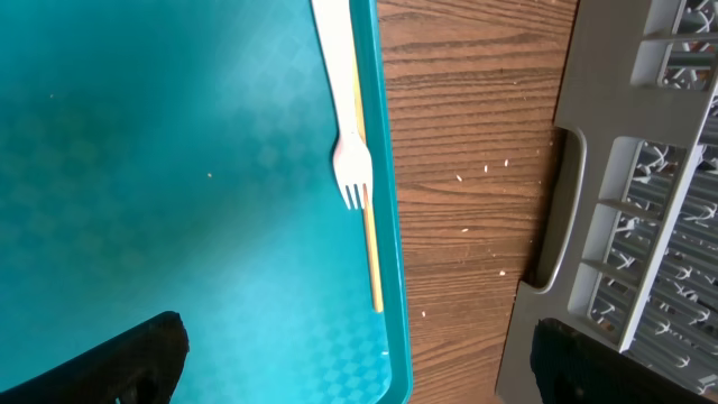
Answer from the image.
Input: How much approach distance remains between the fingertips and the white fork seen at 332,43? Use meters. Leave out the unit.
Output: 0.166
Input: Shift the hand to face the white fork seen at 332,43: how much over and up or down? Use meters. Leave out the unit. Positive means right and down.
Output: [-0.016, -0.062]
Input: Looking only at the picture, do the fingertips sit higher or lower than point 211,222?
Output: lower
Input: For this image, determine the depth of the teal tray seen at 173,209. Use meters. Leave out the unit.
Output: 0.227
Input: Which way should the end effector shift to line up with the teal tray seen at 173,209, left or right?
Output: left
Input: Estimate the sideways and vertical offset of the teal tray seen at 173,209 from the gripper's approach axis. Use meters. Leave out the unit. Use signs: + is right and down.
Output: [-0.117, 0.032]
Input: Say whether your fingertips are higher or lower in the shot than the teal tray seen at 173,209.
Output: lower
